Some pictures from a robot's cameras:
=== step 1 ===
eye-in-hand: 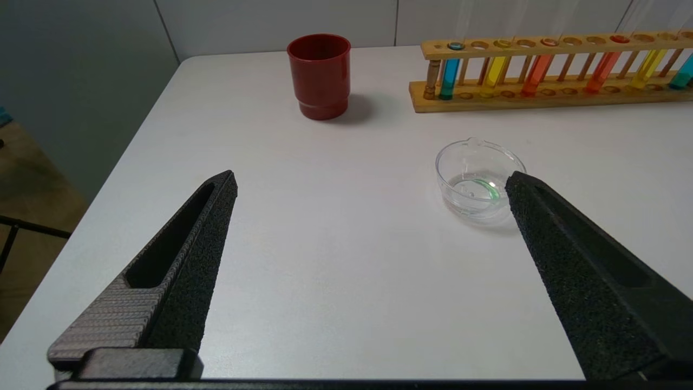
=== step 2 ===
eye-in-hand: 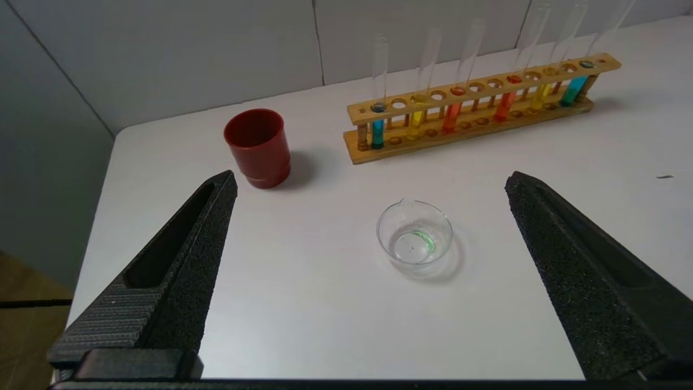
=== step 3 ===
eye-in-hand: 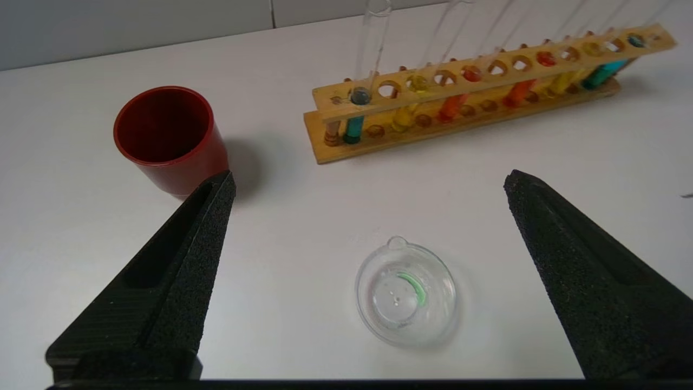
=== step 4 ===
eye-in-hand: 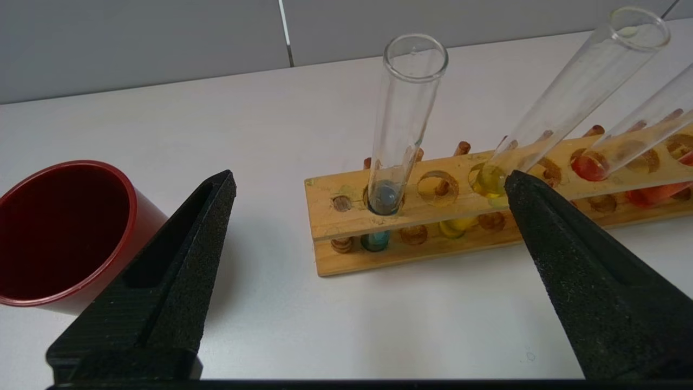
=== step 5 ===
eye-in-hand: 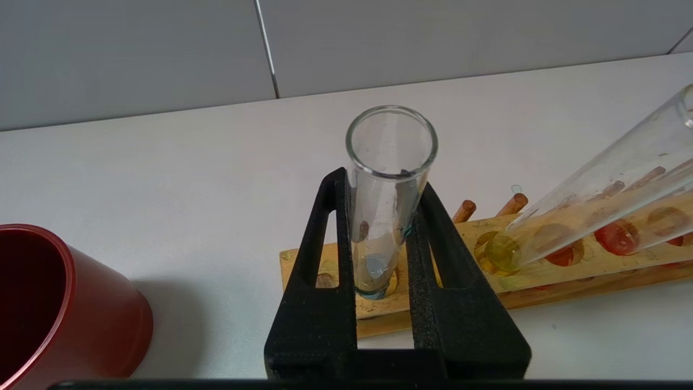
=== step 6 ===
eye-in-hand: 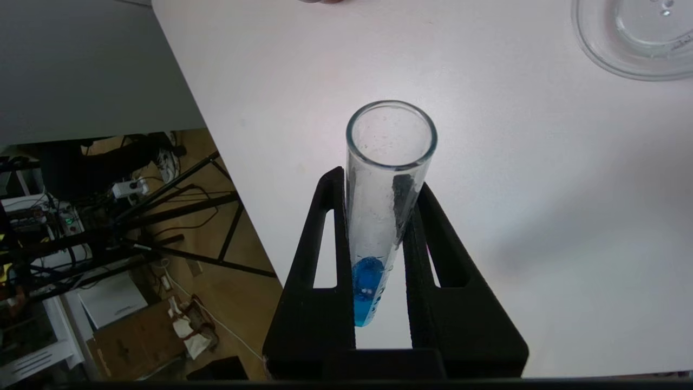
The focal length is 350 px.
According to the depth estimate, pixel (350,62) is 33cm from the camera.
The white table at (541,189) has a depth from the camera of 26cm.
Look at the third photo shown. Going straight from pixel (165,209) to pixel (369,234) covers 21cm.
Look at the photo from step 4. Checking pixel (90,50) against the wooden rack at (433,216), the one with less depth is the wooden rack at (433,216).
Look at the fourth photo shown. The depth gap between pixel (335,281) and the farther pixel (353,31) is 8cm.
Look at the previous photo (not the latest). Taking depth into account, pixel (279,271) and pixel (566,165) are 25cm apart.
